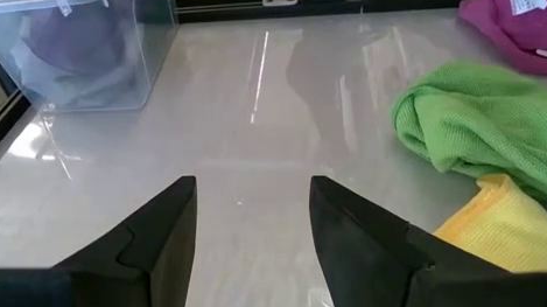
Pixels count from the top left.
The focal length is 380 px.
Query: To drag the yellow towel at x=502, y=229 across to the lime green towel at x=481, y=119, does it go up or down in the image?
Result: Up
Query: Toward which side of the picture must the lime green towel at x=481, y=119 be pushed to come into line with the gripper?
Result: Left
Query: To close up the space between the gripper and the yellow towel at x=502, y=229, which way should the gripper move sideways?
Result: Right
